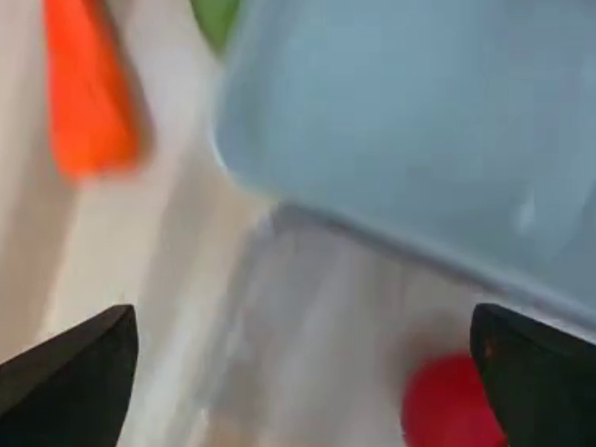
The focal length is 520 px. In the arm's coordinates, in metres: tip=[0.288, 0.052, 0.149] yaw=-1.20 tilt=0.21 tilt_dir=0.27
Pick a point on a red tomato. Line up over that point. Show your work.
Red tomato: at (456, 441)
Going straight down, the gripper lands at: (272, 236)
Error right in the picture ≈ 0.079 m
Error up in the picture ≈ -0.084 m
Picture right, in the arm's axes = (cos(yaw), sin(yaw)) = (cos(-1.20), sin(-1.20)) = (0.362, -0.932)
Picture up, in the arm's axes = (-sin(yaw), cos(yaw)) = (0.932, 0.362)
Move = error right × picture right + error up × picture up = 0.079 × (0.362, -0.932) + (-0.084) × (0.932, 0.362) = (-0.050, -0.104) m
New position = tip + move = (0.288, 0.052) + (-0.050, -0.104) = (0.238, -0.052) m
Distance to move = √((-0.050)² + (-0.104)²) = 0.115 m
Lined up to begin with (within 0.02 m)? 0.115 ≥ 0.02, so no
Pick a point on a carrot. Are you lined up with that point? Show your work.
Carrot: at (95, 130)
Going straight down, the gripper lands at: (272, 236)
Error right in the picture ≈ -0.076 m
Error up in the picture ≈ 0.051 m
Picture right, in the arm's axes = (cos(yaw), sin(yaw)) = (cos(-1.20), sin(-1.20)) = (0.362, -0.932)
Picture up, in the arm's axes = (-sin(yaw), cos(yaw)) = (0.932, 0.362)
Move = error right × picture right + error up × picture up = -0.076 × (0.362, -0.932) + 0.051 × (0.932, 0.362) = (0.020, 0.089) m
New position = tip + move = (0.288, 0.052) + (0.020, 0.089) = (0.308, 0.141) m
Distance to move = √(0.020² + 0.089²) = 0.091 m
Lined up (within 0.02 m)? 0.091 ≥ 0.02, so no
